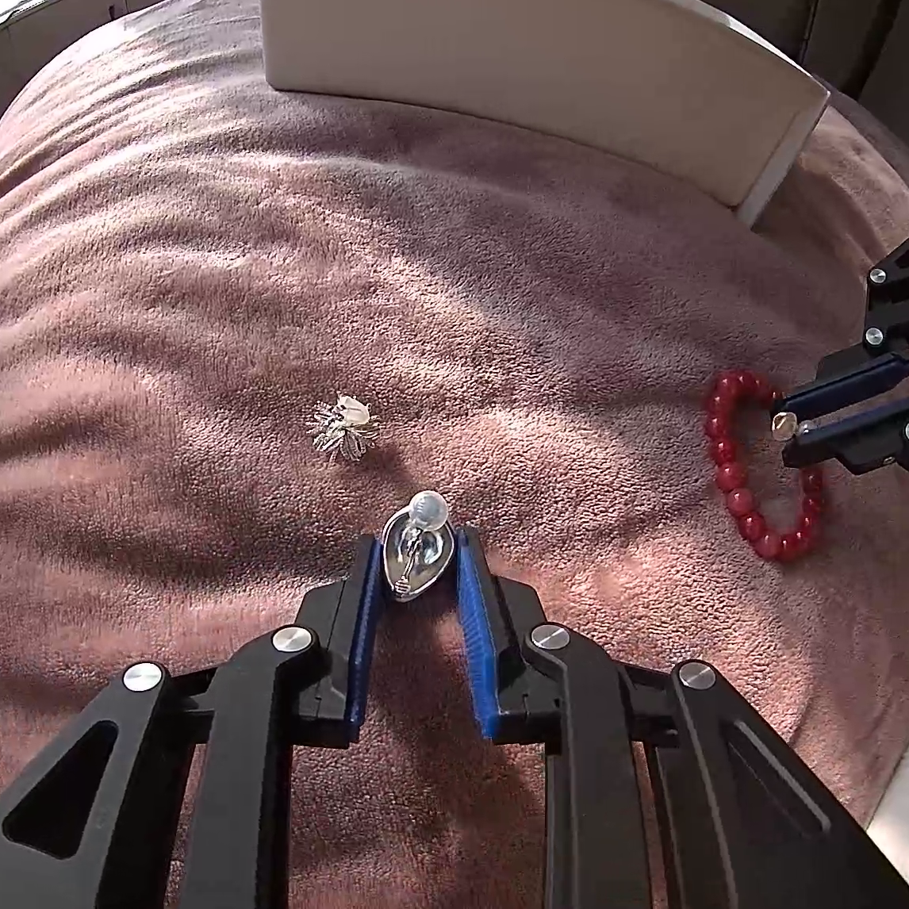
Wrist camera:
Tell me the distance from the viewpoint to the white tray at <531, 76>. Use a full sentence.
The white tray at <531, 76> sits 188 millimetres from the camera.
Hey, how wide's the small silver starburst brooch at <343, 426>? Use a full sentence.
In reality, the small silver starburst brooch at <343, 426> is 19 millimetres wide.
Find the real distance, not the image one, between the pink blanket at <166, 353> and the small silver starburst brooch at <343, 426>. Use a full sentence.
The small silver starburst brooch at <343, 426> lies at a distance from the pink blanket at <166, 353> of about 67 millimetres.
